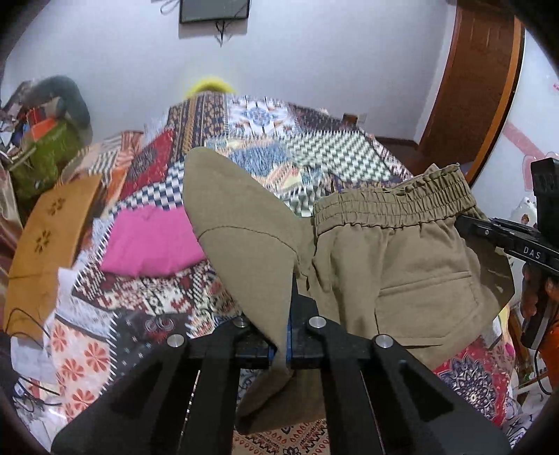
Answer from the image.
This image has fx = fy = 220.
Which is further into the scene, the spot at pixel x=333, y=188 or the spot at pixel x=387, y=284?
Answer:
The spot at pixel x=333, y=188 lies farther out.
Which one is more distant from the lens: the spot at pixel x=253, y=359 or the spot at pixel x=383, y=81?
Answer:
The spot at pixel x=383, y=81 is further.
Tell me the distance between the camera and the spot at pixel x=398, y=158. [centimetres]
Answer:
Around 174.6 centimeters.
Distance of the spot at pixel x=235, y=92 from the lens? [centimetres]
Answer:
118.2 centimeters, roughly.
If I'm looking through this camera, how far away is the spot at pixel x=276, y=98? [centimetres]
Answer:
About 130.6 centimeters.
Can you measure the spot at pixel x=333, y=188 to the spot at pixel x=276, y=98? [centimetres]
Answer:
I get 122.5 centimeters.
